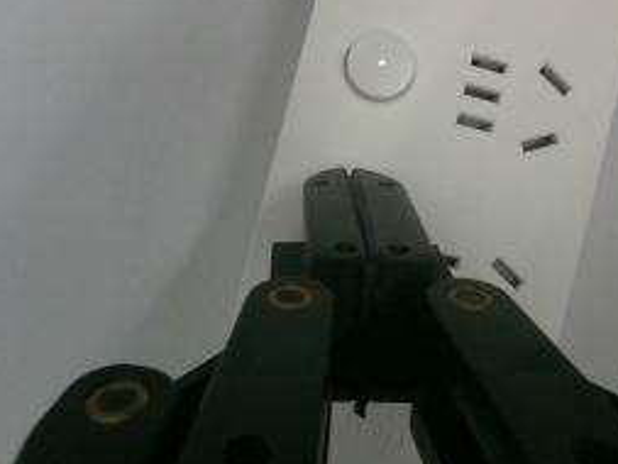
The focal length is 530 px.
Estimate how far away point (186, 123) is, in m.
0.141
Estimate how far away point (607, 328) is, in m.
0.141
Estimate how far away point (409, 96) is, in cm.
11.2
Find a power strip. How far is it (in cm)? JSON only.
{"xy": [460, 74], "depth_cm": 11.3}
